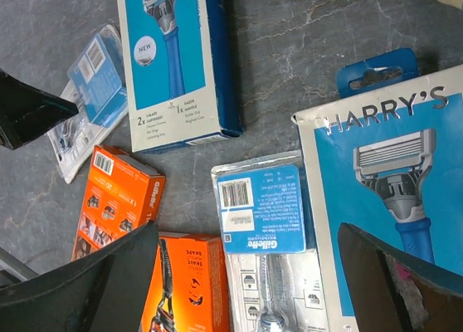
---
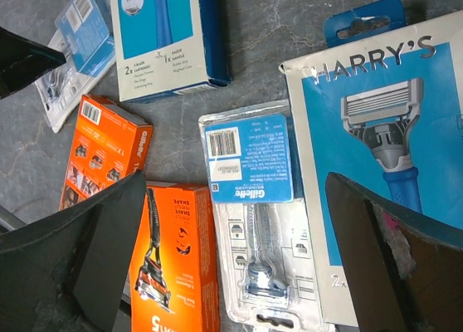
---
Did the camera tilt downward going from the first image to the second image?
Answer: yes
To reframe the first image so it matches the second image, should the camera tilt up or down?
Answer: down
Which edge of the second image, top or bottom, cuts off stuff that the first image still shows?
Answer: top
